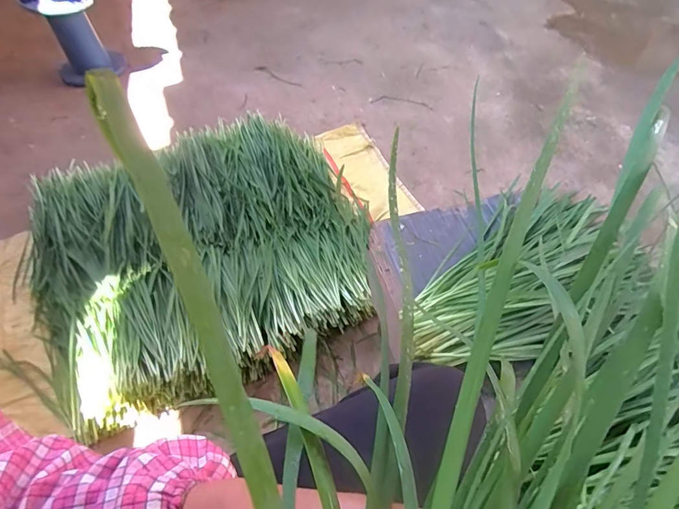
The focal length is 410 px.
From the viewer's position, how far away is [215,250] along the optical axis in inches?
36.94

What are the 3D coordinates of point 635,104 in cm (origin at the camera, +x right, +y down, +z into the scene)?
(94.6, -48.2, 130.6)

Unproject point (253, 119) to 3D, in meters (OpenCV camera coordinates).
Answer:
(-0.259, -0.405, 1.217)

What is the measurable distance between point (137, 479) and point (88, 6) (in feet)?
6.01

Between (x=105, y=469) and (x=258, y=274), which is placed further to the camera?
(x=258, y=274)

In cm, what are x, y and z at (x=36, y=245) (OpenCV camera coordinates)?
(-77.1, -2.2, 103.4)

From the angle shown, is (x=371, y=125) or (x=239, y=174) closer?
(x=239, y=174)

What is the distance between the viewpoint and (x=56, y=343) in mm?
861

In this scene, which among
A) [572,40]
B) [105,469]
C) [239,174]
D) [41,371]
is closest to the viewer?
[105,469]

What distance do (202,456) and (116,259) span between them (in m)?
0.77

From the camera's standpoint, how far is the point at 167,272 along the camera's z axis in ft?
2.94

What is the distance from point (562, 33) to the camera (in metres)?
1.75

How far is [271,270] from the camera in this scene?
33.92 inches

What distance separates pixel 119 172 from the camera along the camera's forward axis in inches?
41.75

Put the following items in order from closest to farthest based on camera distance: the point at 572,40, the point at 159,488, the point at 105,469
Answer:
the point at 159,488
the point at 105,469
the point at 572,40

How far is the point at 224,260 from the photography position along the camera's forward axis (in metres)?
0.92

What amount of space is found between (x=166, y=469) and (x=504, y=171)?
1.17 m

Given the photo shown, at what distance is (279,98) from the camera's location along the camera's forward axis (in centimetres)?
145.2

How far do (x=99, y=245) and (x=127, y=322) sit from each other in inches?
10.19

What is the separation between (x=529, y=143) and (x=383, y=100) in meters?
0.50

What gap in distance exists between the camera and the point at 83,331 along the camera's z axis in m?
0.80

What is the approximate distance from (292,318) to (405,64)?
1.28 metres

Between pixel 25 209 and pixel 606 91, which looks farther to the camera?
pixel 606 91
